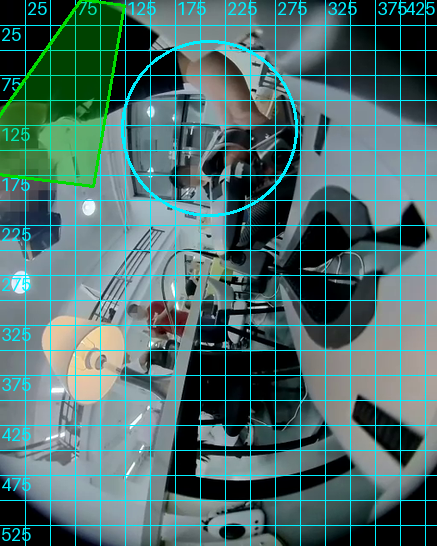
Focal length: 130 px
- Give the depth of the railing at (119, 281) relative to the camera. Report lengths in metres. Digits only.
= 3.32
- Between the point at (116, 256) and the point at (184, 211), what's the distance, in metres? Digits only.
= 2.87
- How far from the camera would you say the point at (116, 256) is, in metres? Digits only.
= 3.78
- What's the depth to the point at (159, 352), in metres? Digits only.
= 0.99
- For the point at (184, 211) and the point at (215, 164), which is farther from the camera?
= point at (184, 211)
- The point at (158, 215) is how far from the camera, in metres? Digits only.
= 4.37
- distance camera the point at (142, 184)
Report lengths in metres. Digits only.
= 3.78
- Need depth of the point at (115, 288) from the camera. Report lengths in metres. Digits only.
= 3.20
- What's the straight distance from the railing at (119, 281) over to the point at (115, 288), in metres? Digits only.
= 0.25
